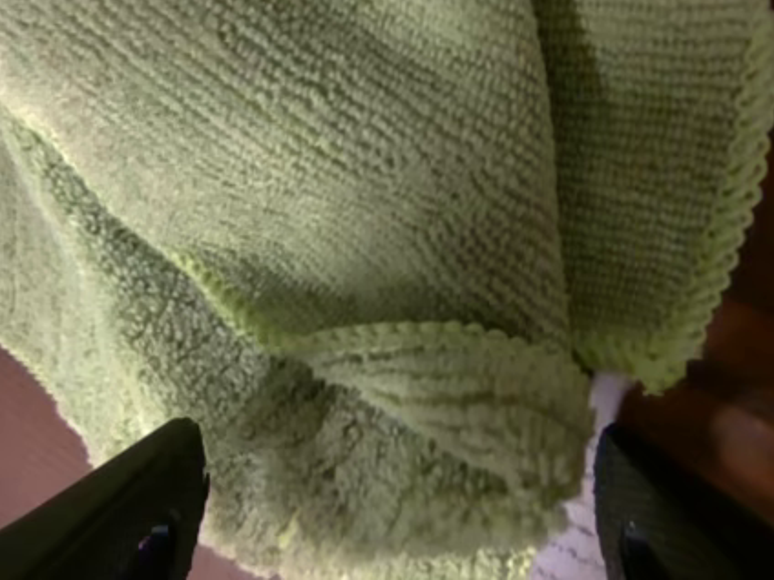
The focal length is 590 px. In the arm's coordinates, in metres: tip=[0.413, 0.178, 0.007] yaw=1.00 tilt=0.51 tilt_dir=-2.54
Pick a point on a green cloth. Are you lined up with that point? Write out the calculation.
Green cloth: pixel (334, 161)
Going straight down, the gripper lands at: (395, 466)
Offset right in the picture ≈ -0.004 m
Offset up in the picture ≈ 0.049 m
Picture right, in the arm's axes = (cos(yaw), sin(yaw)) = (cos(1.00), sin(1.00)) = (0.540, 0.841)
Picture up, in the arm's axes = (-sin(yaw), cos(yaw)) = (-0.841, 0.540)
Move = offset right × picture right + offset up × picture up = -0.004 × (0.540, 0.841) + 0.049 × (-0.841, 0.540) = (-0.043, 0.023) m
New position = tip + move = (0.413, 0.178) + (-0.043, 0.023) = (0.370, 0.201) m
Length of the move = √((-0.043)² + 0.023²) = 0.049 m
Lined up (within 0.02 m)? 0.049 ≥ 0.02, so no
